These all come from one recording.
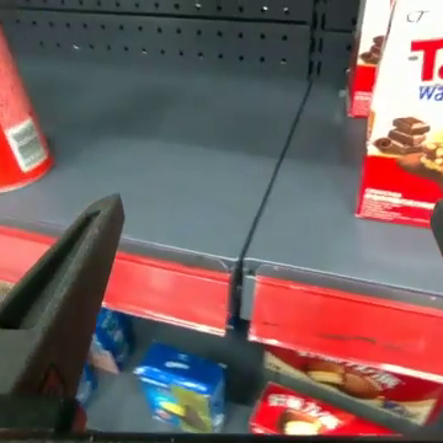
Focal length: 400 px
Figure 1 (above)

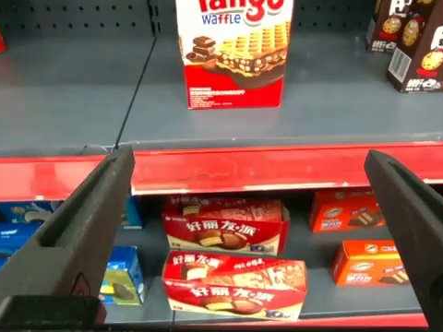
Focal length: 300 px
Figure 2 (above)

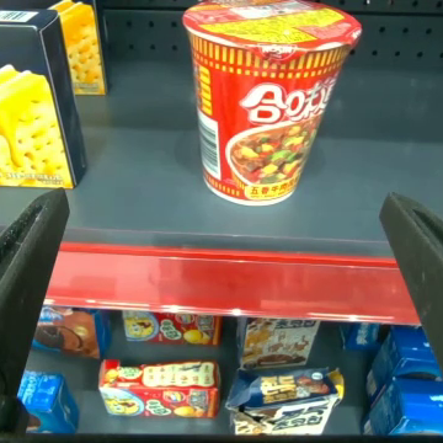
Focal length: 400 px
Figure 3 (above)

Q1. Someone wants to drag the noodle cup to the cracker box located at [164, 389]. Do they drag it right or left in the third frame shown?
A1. left

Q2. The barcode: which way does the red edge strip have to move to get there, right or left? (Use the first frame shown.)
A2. left

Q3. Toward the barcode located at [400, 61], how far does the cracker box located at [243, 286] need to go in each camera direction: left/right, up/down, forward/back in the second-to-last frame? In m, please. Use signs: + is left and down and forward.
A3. -0.175, -0.320, -0.155

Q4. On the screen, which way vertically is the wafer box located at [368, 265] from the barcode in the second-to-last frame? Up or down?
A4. down

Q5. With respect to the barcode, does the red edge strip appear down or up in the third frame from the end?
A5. down

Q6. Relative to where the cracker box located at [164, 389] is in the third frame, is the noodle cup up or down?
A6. up

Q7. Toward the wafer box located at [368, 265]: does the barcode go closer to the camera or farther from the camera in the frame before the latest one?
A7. farther

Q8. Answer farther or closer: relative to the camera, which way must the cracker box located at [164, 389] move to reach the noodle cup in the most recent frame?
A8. closer

